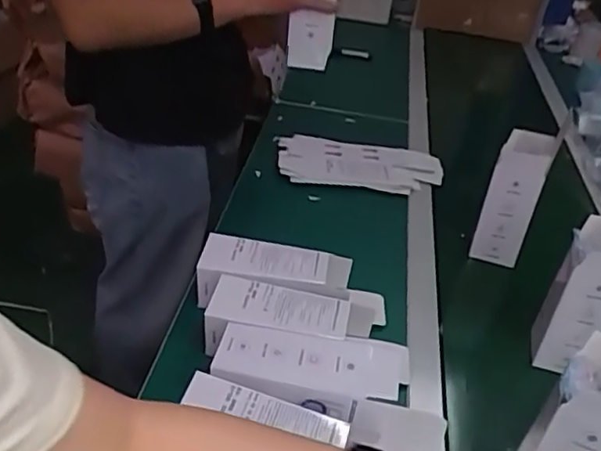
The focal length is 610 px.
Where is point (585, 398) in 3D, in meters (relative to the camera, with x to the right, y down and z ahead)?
(0.243, 0.148, 0.518)

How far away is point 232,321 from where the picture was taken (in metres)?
0.681

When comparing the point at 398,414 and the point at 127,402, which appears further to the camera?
the point at 398,414

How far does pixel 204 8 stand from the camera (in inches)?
33.98

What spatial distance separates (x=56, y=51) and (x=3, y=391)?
1.475 meters

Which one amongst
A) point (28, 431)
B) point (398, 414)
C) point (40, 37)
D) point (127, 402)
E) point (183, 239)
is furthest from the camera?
point (40, 37)

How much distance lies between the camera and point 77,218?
1.923m

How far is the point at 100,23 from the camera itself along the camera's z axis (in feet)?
2.678

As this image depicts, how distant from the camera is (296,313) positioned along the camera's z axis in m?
0.688

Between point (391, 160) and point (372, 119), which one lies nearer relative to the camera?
point (391, 160)

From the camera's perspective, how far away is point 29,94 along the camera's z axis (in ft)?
5.393

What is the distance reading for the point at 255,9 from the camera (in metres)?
0.935

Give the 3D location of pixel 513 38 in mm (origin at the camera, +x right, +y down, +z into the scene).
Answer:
(660, -578, 1878)

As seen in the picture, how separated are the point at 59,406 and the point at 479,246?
0.743m

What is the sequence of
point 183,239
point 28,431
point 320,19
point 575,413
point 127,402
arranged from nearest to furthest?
point 28,431 < point 127,402 < point 575,413 < point 320,19 < point 183,239

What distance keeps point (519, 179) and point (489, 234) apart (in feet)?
0.345

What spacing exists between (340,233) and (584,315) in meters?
0.446

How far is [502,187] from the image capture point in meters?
0.873

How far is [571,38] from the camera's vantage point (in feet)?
5.937

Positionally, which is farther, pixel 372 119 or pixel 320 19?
pixel 372 119

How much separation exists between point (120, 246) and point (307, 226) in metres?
0.343

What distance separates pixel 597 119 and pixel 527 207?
53.2 centimetres

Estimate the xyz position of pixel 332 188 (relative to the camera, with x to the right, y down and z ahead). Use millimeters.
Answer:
(57, -65, 1060)
